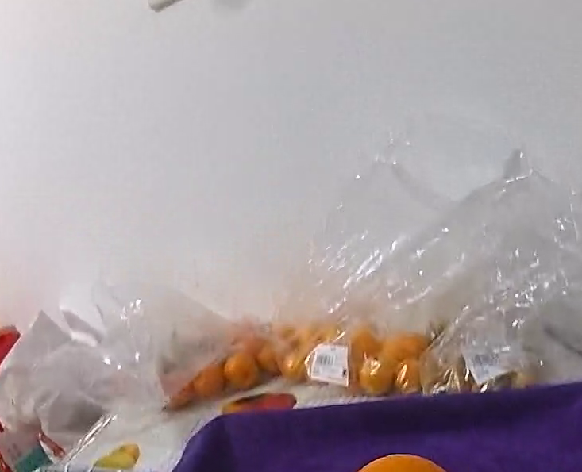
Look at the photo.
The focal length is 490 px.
Need depth of the spot at (359, 99) from the camera. Reply in plain English.

Maybe 50.0 cm.

Can you tell how far the spot at (159, 243) is from the camera? Reply in plain English.

It's roughly 65.7 cm from the lens.

i need the depth for the spot at (352, 100)
Reply in plain English.

That's 50.3 cm.

